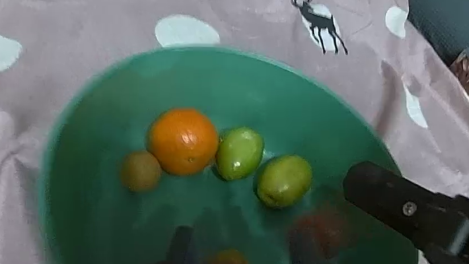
Bucketing x into two bins where bin 0 is the left half, which does the small brownish fruit at <141, 170> fall in, column 1 or column 0?
Column 0.

To slide the green bowl at <89, 188> away from the centre of the photo, which side of it should I push, left or right?
Right.

